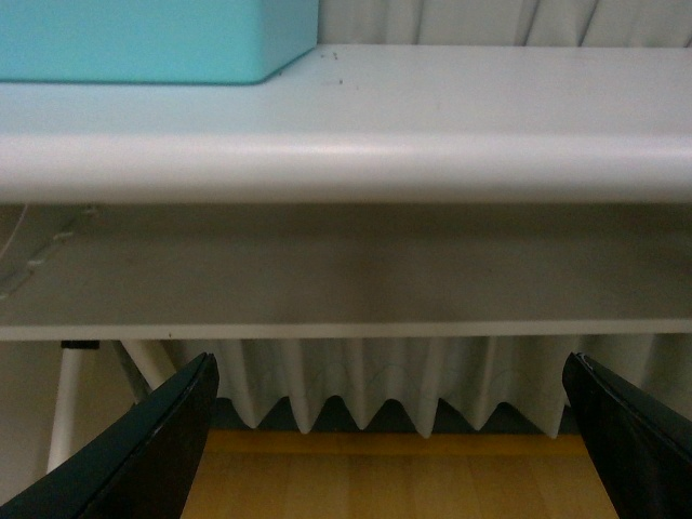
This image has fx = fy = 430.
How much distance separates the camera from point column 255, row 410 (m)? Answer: 0.856 m
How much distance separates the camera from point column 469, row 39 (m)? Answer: 0.525 m
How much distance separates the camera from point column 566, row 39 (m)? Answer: 0.545 m
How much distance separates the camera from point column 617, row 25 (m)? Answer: 0.520 m
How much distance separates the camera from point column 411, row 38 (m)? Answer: 0.535 m
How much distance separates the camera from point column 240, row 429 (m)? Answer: 0.858 m
